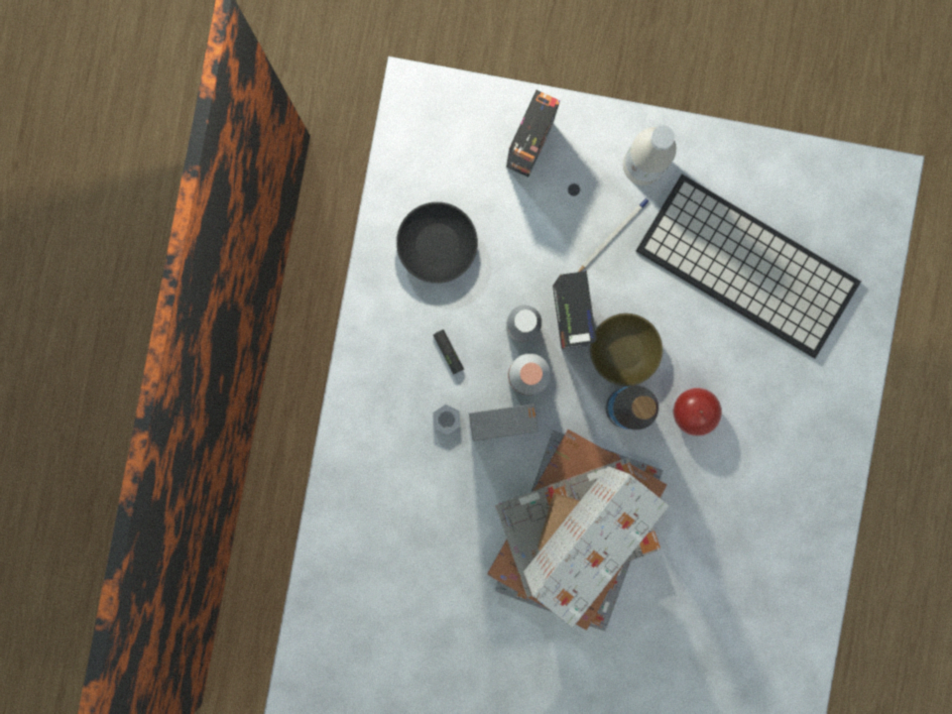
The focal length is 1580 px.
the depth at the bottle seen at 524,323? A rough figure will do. 2.2 m
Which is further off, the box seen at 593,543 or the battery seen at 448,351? The battery
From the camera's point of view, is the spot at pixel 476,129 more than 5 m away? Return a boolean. False
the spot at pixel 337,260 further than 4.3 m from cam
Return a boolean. False
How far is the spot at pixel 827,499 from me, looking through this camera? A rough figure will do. 2.3 m
